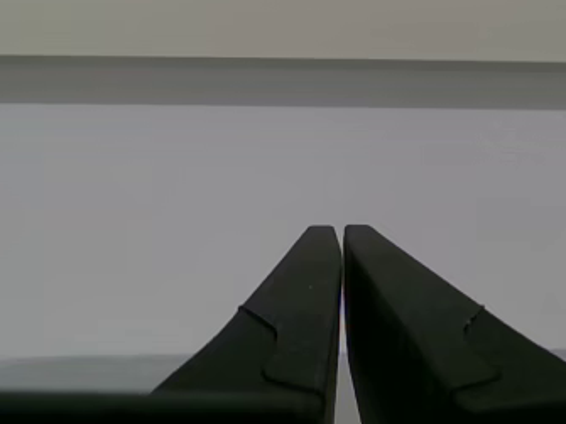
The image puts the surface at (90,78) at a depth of 20.4 inches.
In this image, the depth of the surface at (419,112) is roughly 21.2 inches.
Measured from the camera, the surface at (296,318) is 2.8 inches away.
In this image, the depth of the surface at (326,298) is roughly 3.1 inches.
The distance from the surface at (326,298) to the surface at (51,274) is 22.2 inches.
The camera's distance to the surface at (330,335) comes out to 2.7 inches.
